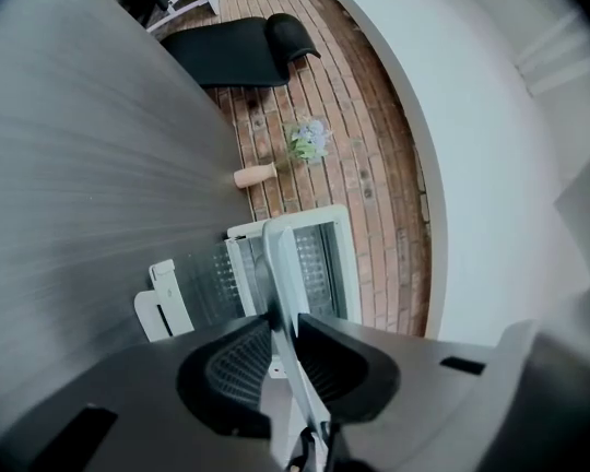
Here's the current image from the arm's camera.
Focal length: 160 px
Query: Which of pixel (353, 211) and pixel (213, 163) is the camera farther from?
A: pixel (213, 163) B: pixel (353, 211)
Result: B
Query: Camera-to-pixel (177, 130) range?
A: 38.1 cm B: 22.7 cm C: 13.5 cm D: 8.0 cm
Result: B
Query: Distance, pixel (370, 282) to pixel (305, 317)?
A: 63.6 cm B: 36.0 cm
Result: A
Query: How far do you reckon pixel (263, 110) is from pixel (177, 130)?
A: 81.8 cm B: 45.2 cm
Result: B
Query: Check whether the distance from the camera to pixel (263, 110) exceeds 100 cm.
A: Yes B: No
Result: B
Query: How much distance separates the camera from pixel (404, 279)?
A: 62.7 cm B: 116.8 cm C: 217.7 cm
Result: A
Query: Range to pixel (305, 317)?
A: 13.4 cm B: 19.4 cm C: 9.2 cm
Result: C
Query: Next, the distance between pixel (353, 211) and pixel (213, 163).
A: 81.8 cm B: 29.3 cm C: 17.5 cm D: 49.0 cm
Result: D
